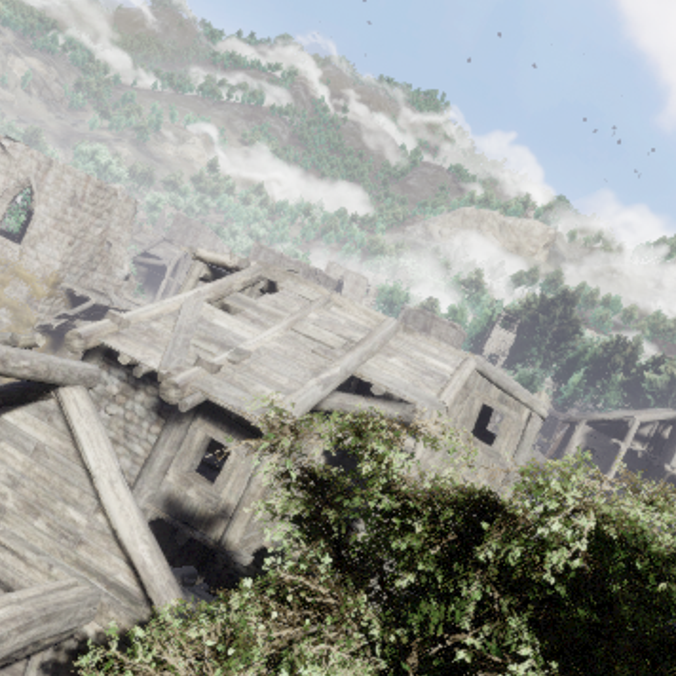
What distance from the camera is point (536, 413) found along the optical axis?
620 inches

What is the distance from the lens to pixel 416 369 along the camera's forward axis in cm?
1549

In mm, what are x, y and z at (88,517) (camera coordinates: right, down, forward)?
(-3845, 2849, 9998)

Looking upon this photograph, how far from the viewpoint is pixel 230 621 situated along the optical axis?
5048 mm

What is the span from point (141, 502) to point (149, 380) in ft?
8.60

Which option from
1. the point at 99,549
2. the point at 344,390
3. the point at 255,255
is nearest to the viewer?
the point at 99,549

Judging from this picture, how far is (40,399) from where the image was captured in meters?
10.6

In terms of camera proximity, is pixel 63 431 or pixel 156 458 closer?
pixel 63 431

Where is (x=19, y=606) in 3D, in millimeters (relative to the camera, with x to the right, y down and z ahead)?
(-4183, 3620, 8576)

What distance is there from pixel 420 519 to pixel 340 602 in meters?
1.08

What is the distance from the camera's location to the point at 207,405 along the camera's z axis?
13.7m

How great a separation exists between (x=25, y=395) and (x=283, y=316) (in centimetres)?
704

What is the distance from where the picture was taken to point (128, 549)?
9.44m

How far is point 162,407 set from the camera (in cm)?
1381

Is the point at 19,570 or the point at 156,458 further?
the point at 156,458

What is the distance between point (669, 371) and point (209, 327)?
223 ft

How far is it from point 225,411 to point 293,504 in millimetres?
6898

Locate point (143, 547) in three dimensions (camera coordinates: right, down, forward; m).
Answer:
(-2.87, 3.19, 9.46)

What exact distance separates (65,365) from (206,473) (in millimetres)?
7519

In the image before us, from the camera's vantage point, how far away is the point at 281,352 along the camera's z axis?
587 inches

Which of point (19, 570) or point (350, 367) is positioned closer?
point (19, 570)

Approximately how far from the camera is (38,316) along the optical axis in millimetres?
29671

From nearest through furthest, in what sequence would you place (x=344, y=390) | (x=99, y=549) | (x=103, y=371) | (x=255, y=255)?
(x=99, y=549)
(x=103, y=371)
(x=344, y=390)
(x=255, y=255)
